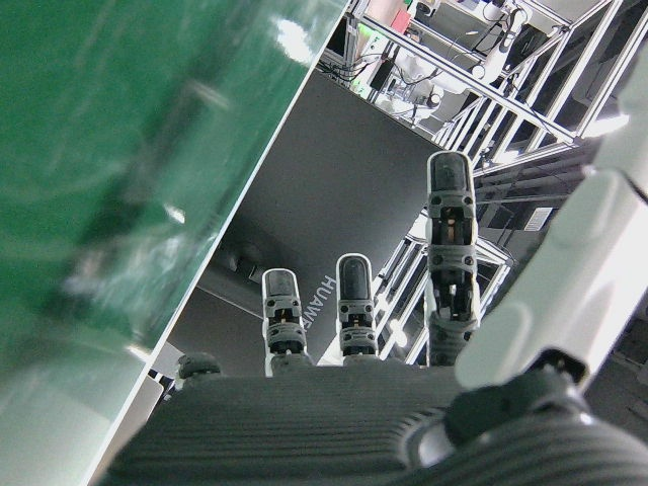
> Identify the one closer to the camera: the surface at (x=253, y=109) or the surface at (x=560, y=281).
The surface at (x=560, y=281)
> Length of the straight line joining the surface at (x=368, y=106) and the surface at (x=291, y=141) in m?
0.102 meters
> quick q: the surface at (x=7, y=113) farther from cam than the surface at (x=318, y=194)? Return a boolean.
False
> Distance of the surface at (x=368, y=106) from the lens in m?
0.518 meters
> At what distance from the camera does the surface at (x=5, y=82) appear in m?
0.068 meters
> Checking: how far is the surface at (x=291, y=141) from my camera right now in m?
0.560 meters
